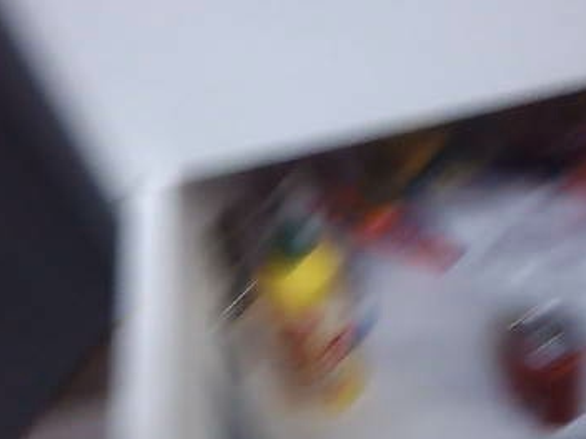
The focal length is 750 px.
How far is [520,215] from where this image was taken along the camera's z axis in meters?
0.82

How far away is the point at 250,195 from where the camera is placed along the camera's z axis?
76.4 centimetres

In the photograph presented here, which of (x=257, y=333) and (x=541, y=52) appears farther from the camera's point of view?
(x=257, y=333)

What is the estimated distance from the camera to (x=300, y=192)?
2.506ft

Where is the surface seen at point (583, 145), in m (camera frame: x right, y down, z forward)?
(0.297, -0.075, 0.778)

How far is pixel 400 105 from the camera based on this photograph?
1.186 feet

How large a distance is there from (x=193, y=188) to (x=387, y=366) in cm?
42.4

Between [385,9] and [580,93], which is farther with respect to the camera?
[580,93]

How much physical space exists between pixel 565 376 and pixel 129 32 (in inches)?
17.84

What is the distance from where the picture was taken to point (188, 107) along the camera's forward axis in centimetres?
34.7

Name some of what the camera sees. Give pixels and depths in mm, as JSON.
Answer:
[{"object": "can", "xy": [548, 366], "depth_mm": 600}]

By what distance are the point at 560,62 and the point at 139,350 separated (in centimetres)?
23.1

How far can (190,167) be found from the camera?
0.37 metres

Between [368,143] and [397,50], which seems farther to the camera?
[368,143]

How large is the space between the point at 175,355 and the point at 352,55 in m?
0.15

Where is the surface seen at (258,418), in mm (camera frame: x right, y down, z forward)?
(-26, 149, 558)

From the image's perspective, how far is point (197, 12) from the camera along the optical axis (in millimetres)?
316

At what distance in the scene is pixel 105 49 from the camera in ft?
1.06
